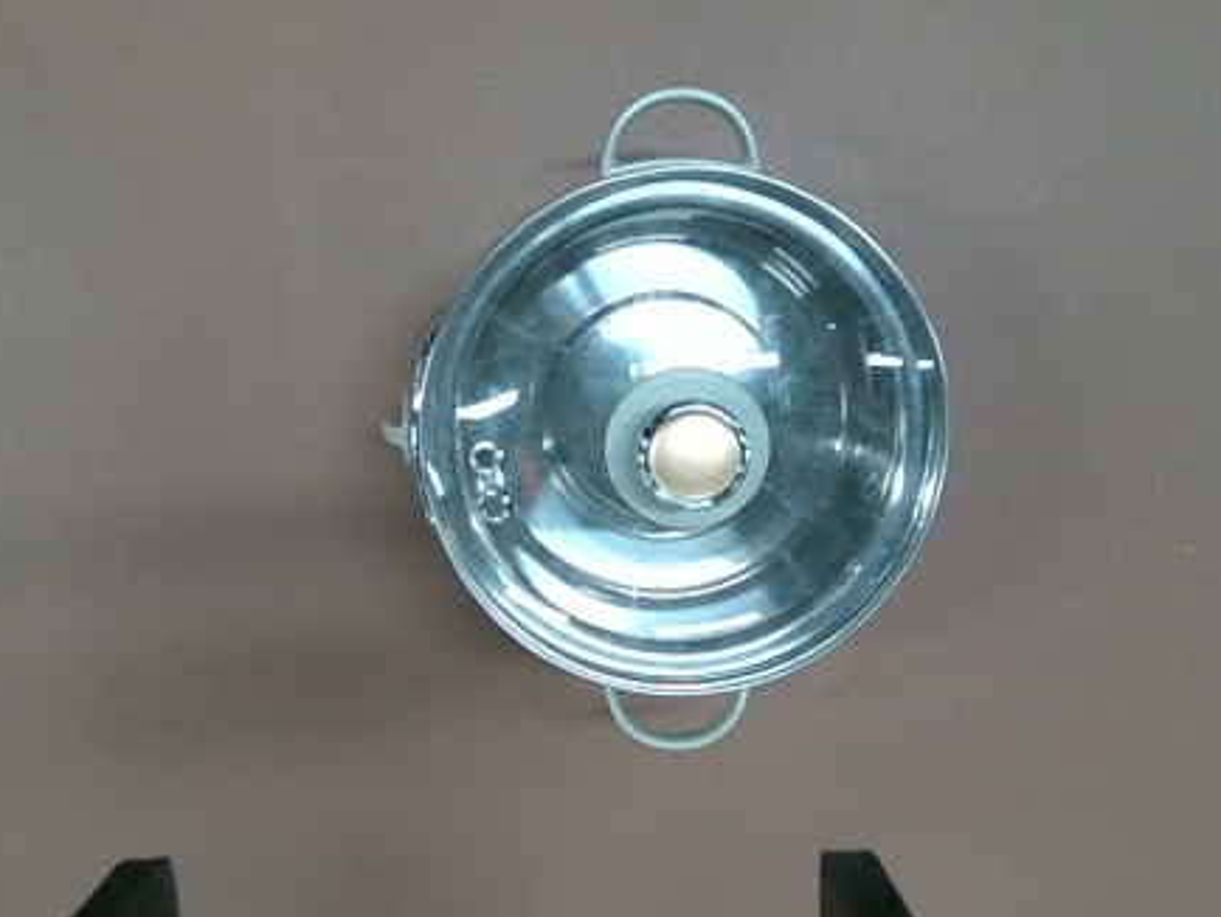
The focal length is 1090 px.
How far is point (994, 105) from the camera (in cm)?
59.8
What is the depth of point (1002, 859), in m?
0.664
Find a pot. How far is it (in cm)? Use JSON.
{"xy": [668, 431], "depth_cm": 44.7}
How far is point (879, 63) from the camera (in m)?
0.595
